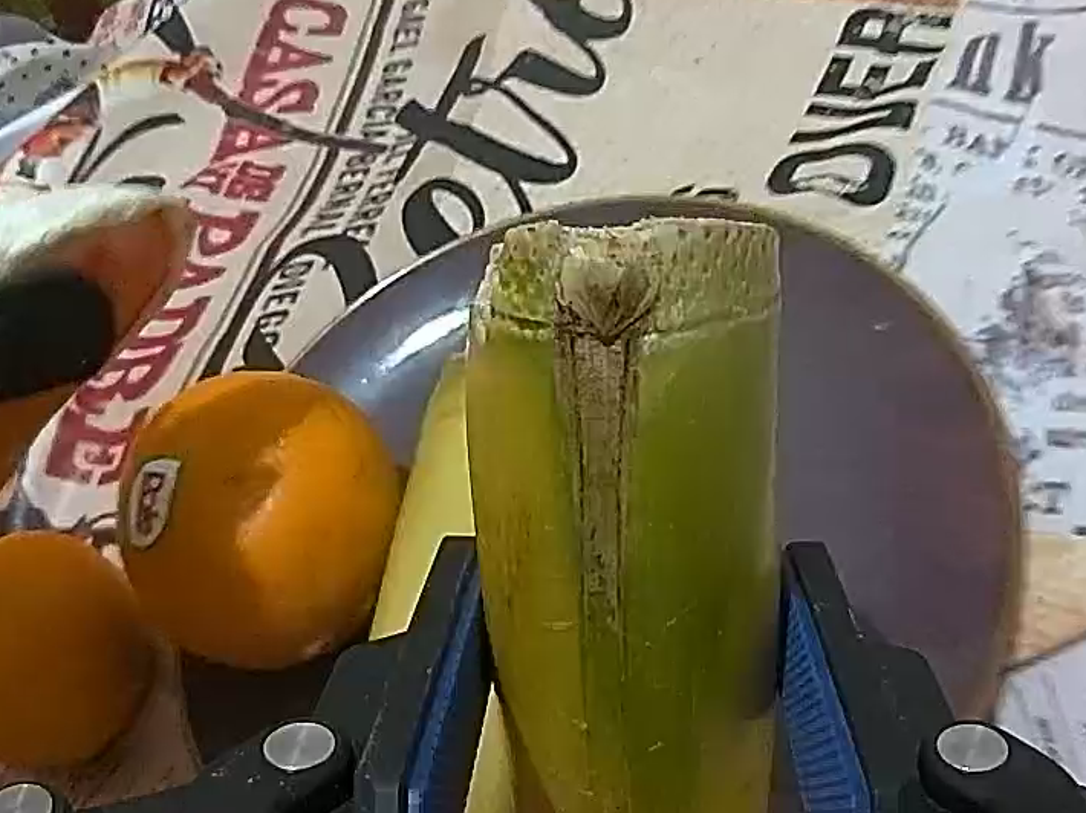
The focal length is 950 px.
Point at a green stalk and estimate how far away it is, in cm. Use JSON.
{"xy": [621, 385], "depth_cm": 8.7}
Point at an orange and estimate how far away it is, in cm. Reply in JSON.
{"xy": [256, 497], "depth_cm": 17.7}
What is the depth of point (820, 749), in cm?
8.4
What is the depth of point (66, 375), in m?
0.128
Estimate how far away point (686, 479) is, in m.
0.090
